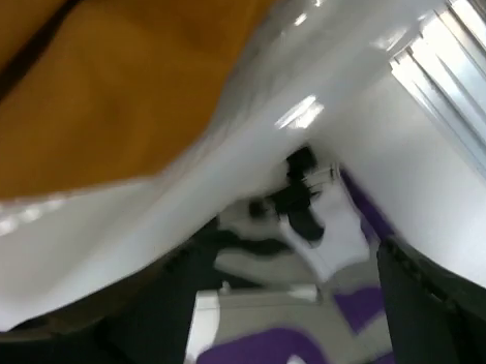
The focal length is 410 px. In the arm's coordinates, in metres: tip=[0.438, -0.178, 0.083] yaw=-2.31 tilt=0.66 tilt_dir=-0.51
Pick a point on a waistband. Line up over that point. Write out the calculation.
Waistband: at (307, 242)
Spot straight below the gripper: (314, 190)
Gap right in the picture ≈ -0.005 m
Gap up in the picture ≈ -0.033 m
Picture right, in the arm's axes = (cos(yaw), sin(yaw)) = (cos(-2.31), sin(-2.31)) = (-0.674, -0.739)
Picture up, in the arm's axes = (-sin(yaw), cos(yaw)) = (0.739, -0.674)
Move = gap right · picture right + gap up · picture up = -0.005 · (-0.674, -0.739) + (-0.033) · (0.739, -0.674) = (-0.021, 0.026) m
New position = tip + move = (0.438, -0.178) + (-0.021, 0.026) = (0.417, -0.152) m
Distance to move = √((-0.021)² + 0.026²) = 0.033 m
Lined up to begin with (within 0.02 m)? 0.033 ≥ 0.02, so no
